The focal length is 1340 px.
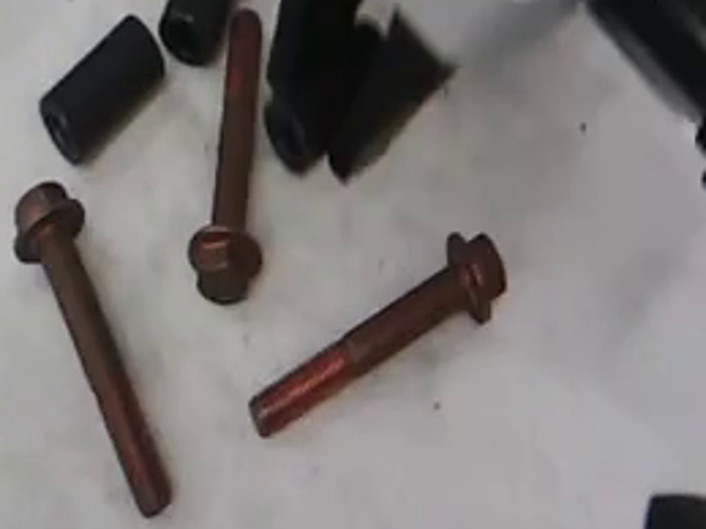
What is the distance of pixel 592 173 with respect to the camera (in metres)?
0.32

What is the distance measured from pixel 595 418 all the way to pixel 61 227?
0.12 m

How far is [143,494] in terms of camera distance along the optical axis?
27.6cm

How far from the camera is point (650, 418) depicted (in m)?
0.30

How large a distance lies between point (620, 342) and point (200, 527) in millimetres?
101

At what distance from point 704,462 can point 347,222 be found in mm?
94

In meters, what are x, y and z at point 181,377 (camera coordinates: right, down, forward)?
(-0.037, 0.025, 0.294)

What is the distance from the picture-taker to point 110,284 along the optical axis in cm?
30.2

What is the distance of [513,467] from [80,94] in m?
0.13

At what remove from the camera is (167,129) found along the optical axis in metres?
0.32

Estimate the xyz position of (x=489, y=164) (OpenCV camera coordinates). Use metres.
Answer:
(0.033, -0.024, 0.322)

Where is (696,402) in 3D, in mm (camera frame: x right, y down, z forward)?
(74, 30, 299)

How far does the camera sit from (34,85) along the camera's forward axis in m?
0.33

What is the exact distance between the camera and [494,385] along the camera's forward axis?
0.30 m

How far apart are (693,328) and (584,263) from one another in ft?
0.09

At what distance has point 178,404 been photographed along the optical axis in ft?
0.95

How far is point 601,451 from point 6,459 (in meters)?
0.13

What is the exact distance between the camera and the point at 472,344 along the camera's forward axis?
0.30 m
